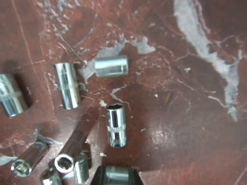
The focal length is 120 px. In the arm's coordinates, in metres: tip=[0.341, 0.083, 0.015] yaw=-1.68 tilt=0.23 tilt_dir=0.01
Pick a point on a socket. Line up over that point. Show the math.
Socket: at (117, 177)
Spot straight below the gripper: (116, 171)
Offset right in the image ~ 0.001 m
Offset up in the image ~ 0.000 m
Image right, in the arm's axes = (cos(yaw), sin(yaw)) = (cos(-1.68), sin(-1.68)) = (-0.109, -0.994)
Image up, in the arm's axes = (-sin(yaw), cos(yaw)) = (0.994, -0.109)
Move = offset right * image right + offset up * image up = 0.001 * (-0.109, -0.994) + 0.000 * (0.994, -0.109) = (0.000, -0.001) m
Target = tip + move = (0.341, 0.083) + (0.000, -0.001) = (0.341, 0.082) m
Length of the move = sqrt(0.000**2 + (-0.001)**2) = 0.001 m
Lined up before moving (within 0.02 m)? 0.001 < 0.02, so yes
